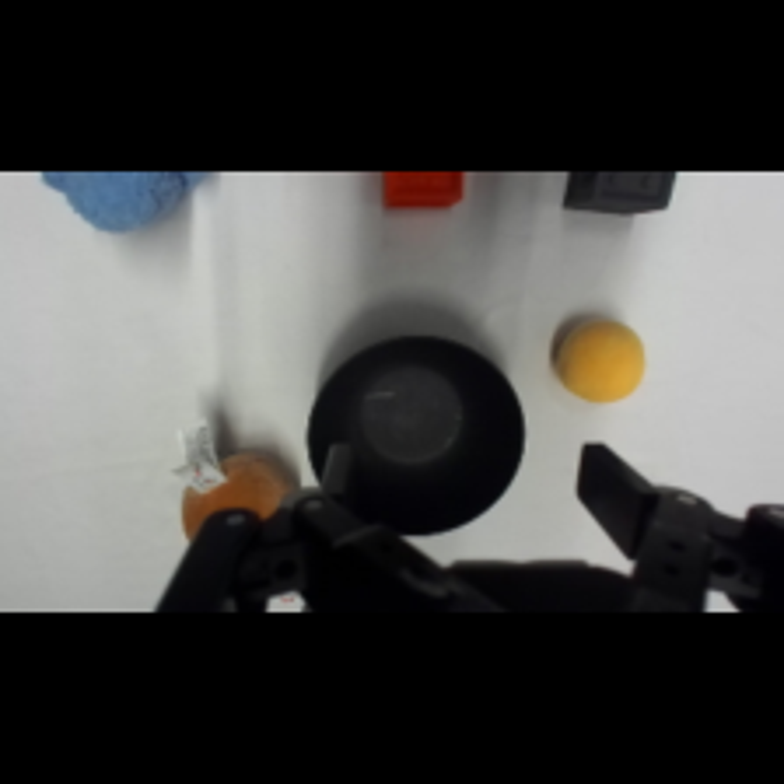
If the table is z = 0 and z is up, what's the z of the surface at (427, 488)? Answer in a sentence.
It's 2.3 cm up.
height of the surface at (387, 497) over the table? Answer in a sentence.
Its height is 2.8 cm.
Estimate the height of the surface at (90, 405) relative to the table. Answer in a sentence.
It's 0.0 cm up.
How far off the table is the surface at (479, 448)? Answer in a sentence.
Its height is 2.1 cm.
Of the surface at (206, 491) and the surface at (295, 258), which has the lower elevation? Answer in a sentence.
It's the surface at (295, 258).
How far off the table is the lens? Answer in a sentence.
The camera is at 37.3 cm.
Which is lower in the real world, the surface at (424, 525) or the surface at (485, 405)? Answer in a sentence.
It's the surface at (485, 405).
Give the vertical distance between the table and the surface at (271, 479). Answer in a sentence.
It's 4.0 cm up.
